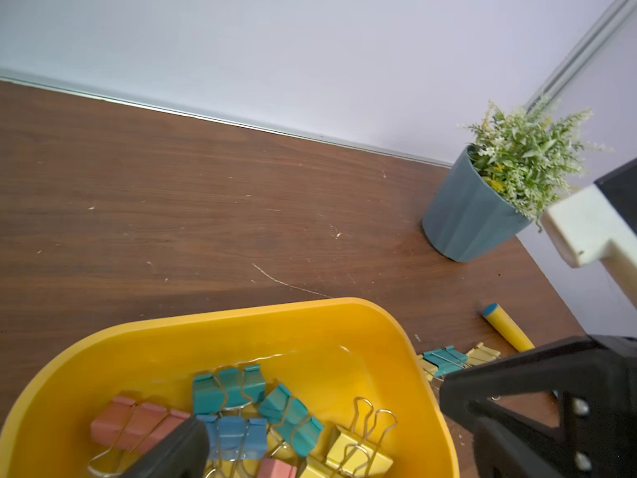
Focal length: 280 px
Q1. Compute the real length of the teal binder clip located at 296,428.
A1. It's about 5.2 cm long.

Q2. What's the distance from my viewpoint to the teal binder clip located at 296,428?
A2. Looks like 21.7 cm.

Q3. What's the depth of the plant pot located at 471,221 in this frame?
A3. Maybe 37.5 cm.

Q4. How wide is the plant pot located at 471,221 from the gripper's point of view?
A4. My estimate is 11.5 cm.

